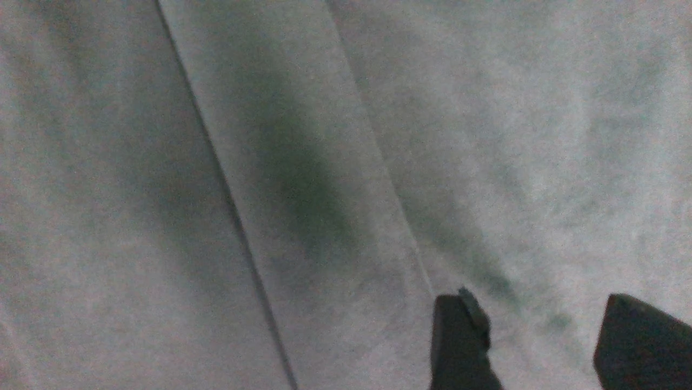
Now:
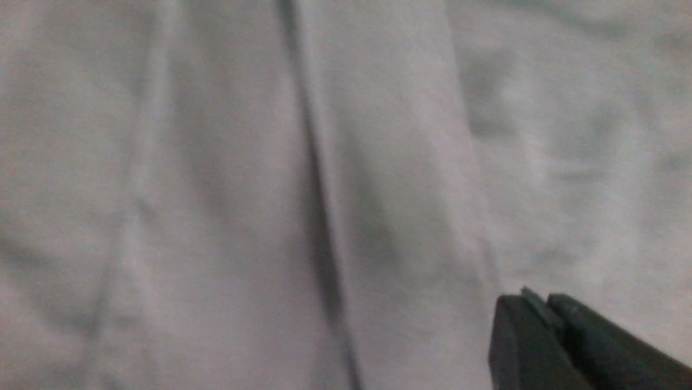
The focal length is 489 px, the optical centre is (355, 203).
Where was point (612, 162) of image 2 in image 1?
[654, 110]
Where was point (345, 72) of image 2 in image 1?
out of view
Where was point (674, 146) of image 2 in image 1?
out of view
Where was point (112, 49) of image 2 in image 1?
out of view
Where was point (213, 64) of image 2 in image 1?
out of view
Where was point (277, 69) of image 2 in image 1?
out of view
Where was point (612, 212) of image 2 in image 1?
[649, 163]
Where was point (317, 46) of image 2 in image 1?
out of view
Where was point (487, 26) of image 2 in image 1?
out of view
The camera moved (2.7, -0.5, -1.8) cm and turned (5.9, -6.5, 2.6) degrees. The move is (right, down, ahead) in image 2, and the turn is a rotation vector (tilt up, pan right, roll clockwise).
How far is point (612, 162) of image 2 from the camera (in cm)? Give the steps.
In image 1: (654, 110)
Lens distortion: small
With the camera's turn undone = (654, 110) rotated by (-5.9, 6.5, -2.6) degrees = (727, 141)
Parallax in x = 727 - 612 = 115 px
Pixels from centre = 727 - 355 = 372 px
Depth = (focal length · move right - pixels from centre · move ahead) / parallax = (489 · 2.7 - 372 · (-1.8)) / 115 = (1320.3 - (-669.6)) / 115 = 1989.9 / 115 = 17.3 cm
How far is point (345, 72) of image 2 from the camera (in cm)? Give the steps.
In image 1: out of view, so can't triangulate
Depth ≈ 17.3 cm
